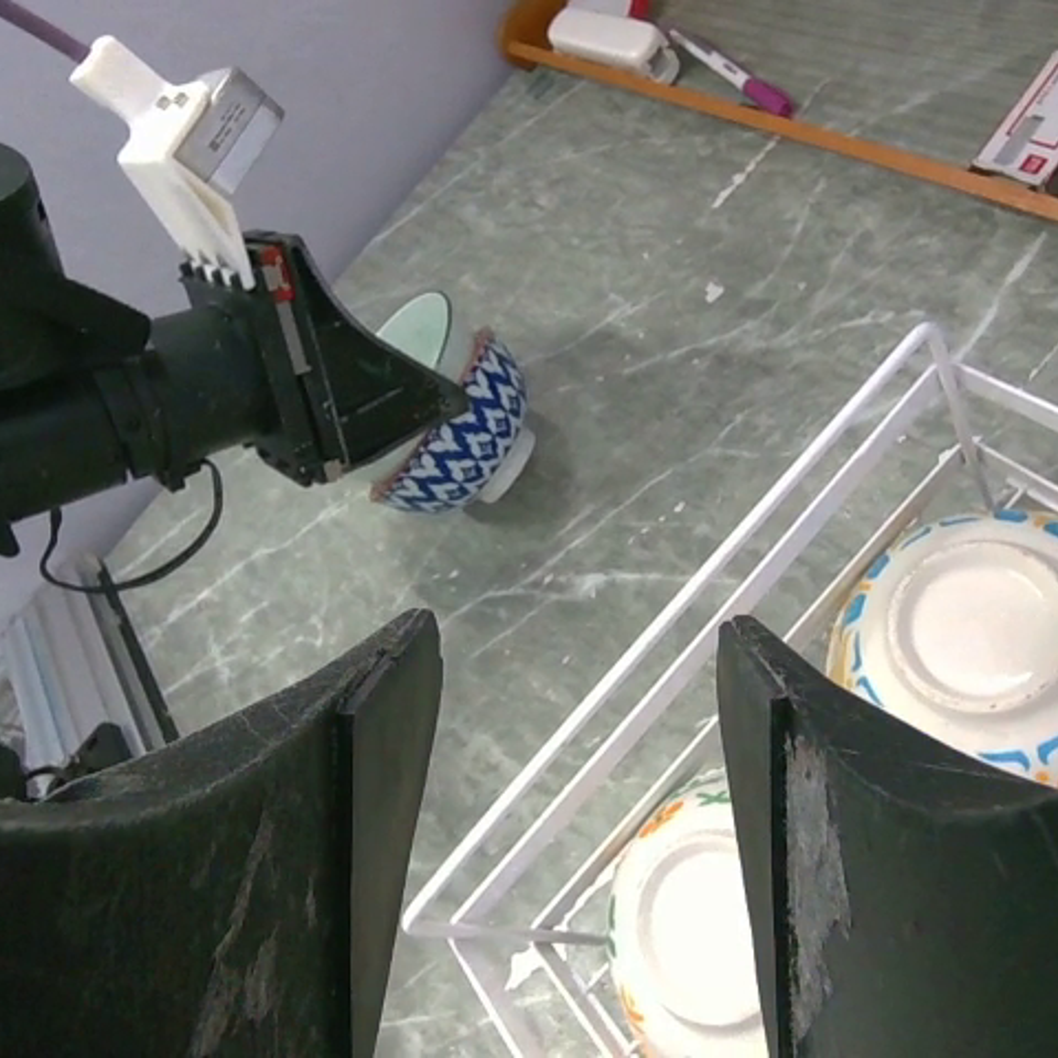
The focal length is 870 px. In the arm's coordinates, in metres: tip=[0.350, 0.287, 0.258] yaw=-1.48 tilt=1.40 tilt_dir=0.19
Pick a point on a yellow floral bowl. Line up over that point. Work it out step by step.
Yellow floral bowl: pixel (1015, 633)
Going straight down, the gripper lands at: (901, 824)
Error right in the image ≈ 0.059 m
Error up in the image ≈ 0.037 m
Image right, in the arm's axes = (cos(yaw), sin(yaw)) = (cos(-1.48), sin(-1.48)) = (0.091, -0.996)
Image up, in the arm's axes = (-sin(yaw), cos(yaw)) = (0.996, 0.091)
Move = error right × image right + error up × image up = 0.059 × (0.091, -0.996) + 0.037 × (0.996, 0.091) = (0.042, -0.055) m
Goal = tip + move = (0.350, 0.287) + (0.042, -0.055) = (0.392, 0.232) m
Distance to move = √(0.042² + (-0.055)²) = 0.069 m
Already lined up (within 0.02 m)? 0.069 ≥ 0.02, so no
